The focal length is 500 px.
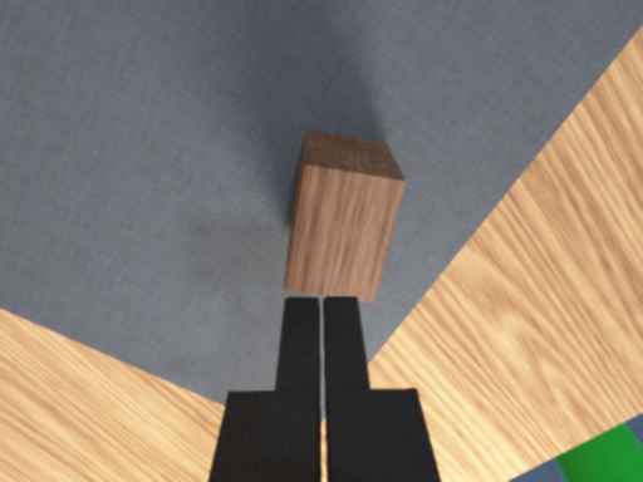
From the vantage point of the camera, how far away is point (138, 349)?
344 millimetres

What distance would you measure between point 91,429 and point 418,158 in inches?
12.14

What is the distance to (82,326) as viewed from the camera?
0.335 meters

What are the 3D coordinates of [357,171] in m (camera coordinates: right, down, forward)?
(0.016, -0.031, 0.223)

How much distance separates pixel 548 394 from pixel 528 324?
0.067 meters

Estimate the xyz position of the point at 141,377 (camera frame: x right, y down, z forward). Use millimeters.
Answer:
(-127, 96, 356)

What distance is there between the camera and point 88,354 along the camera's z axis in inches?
13.66

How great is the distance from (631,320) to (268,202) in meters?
0.256

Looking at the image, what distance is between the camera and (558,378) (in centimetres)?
36.1

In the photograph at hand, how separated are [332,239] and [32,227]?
19.3 centimetres

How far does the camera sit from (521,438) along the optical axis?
0.385 m

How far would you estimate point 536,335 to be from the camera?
0.345 meters

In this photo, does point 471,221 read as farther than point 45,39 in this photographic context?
Yes

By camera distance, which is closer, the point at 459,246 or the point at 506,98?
the point at 506,98

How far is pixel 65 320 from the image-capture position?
333mm

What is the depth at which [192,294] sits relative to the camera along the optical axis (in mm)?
326

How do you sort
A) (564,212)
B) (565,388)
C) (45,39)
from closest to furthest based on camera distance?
(45,39) < (564,212) < (565,388)
